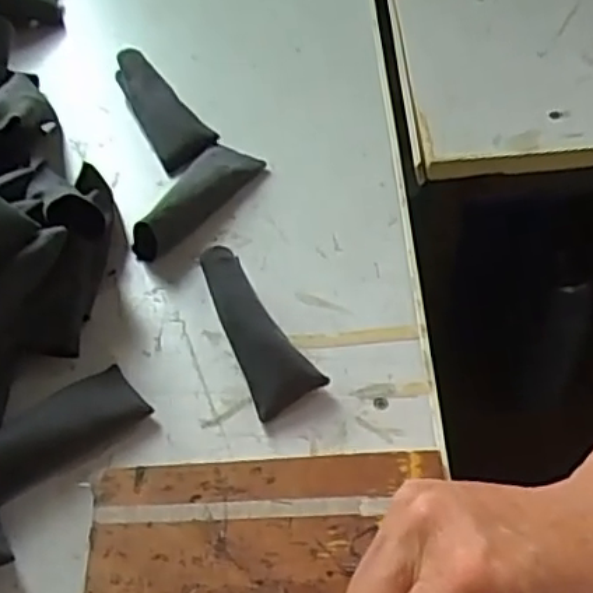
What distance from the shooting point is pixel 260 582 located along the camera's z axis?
0.368 m

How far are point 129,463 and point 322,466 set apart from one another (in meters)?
0.102

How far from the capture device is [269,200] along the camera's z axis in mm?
534

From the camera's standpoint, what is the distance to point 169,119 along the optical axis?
22.32 inches

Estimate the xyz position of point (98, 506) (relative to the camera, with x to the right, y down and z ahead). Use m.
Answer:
(-0.101, 0.107, 0.398)

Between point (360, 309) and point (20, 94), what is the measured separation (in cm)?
27.5

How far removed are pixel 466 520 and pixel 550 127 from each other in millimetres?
398

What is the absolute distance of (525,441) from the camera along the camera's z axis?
105.0cm

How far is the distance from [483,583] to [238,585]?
0.199m

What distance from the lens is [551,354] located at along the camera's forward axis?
3.177 ft

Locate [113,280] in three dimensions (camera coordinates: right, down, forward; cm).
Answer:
(-11.7, -1.0, 50.9)

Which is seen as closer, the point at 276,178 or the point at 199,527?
the point at 199,527

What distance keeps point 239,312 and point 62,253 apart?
0.347 ft

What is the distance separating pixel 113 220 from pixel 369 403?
0.703 feet

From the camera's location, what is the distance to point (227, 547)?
0.380 meters

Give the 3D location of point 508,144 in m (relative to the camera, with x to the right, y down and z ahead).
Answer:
(0.142, -0.102, 0.540)

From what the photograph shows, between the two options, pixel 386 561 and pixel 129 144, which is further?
pixel 129 144

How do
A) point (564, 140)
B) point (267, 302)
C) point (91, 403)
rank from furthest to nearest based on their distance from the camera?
point (564, 140)
point (267, 302)
point (91, 403)

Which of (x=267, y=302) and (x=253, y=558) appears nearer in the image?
(x=253, y=558)

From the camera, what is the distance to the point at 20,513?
1.342ft

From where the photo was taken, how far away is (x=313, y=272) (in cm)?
49.5

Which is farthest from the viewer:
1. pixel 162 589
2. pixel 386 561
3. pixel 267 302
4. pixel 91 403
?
pixel 267 302

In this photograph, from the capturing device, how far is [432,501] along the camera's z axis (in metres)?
0.221
